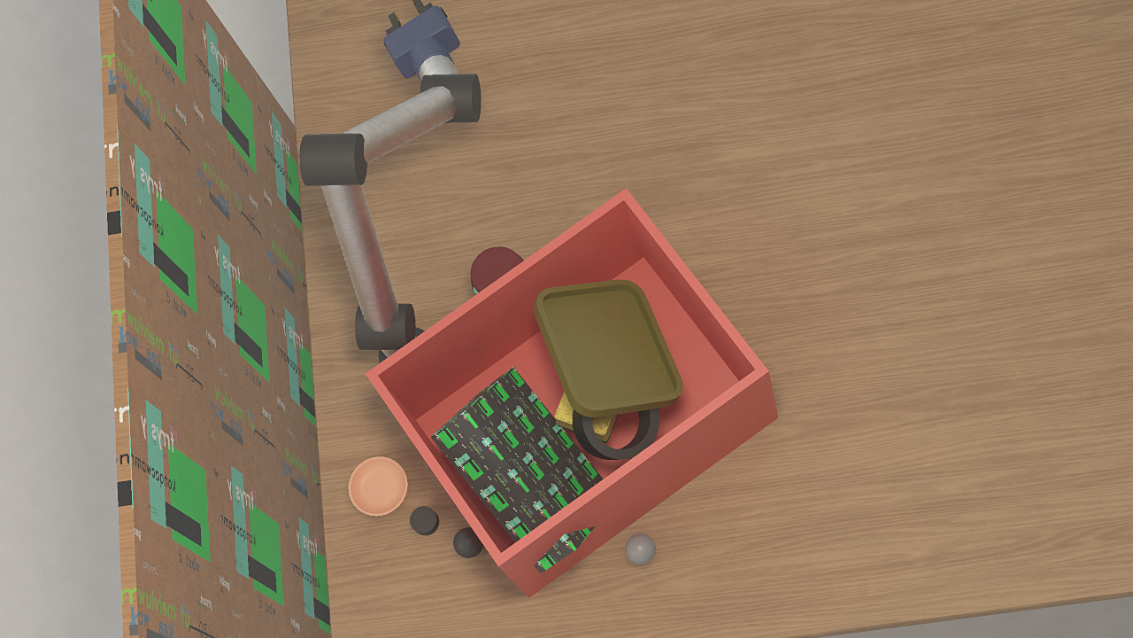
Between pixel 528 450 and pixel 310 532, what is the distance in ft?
3.471

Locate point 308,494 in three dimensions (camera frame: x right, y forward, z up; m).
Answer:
(-0.446, 3.530, -0.302)

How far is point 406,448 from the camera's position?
2.732 metres

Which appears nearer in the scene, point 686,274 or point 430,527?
point 686,274

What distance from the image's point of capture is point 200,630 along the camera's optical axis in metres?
2.821

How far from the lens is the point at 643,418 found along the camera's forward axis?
257.7 centimetres

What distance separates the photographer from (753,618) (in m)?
2.595

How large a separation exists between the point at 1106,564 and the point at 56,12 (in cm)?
240.2

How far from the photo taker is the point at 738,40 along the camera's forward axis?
2838mm

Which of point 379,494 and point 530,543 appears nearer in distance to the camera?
point 530,543

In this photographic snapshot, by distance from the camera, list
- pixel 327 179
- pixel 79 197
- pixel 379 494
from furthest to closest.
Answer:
1. pixel 79 197
2. pixel 379 494
3. pixel 327 179

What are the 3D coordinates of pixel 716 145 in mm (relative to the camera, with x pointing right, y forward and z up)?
(205, 2796, 237)

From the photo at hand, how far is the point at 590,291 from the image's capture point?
2602 mm

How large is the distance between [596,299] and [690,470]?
0.250m

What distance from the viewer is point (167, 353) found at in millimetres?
2861

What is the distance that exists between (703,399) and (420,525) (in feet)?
1.335

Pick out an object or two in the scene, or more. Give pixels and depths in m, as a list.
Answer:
- tray (607,347): 2.562 m
- box (518,461): 2.512 m

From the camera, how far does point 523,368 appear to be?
8.983 feet
